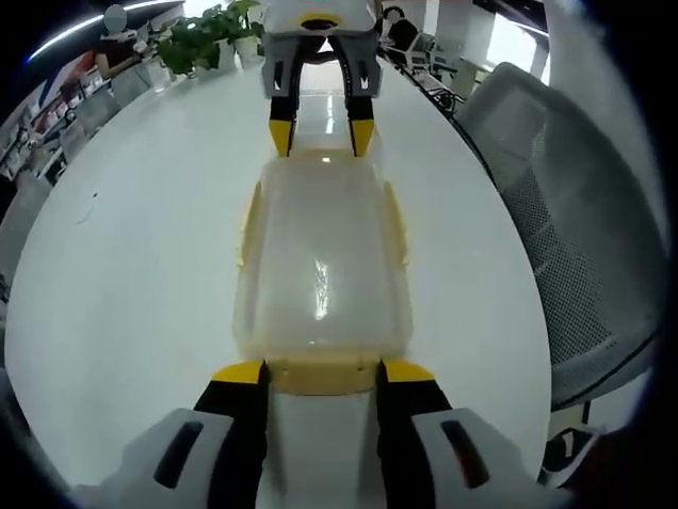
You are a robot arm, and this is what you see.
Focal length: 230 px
<question>Between the surface at x=253, y=82 and the yellow end latch @ x=324, y=379, which is at greater depth?</question>
<answer>The surface at x=253, y=82</answer>
<question>Between the surface at x=286, y=362 and the surface at x=466, y=268, which is at greater depth?</question>
<answer>The surface at x=466, y=268</answer>
<question>Between the surface at x=228, y=272 and the surface at x=291, y=353, which is at greater depth?</question>
<answer>The surface at x=228, y=272</answer>
<question>Between the surface at x=432, y=261 and the surface at x=181, y=112, which is at greater depth?</question>
<answer>The surface at x=181, y=112</answer>
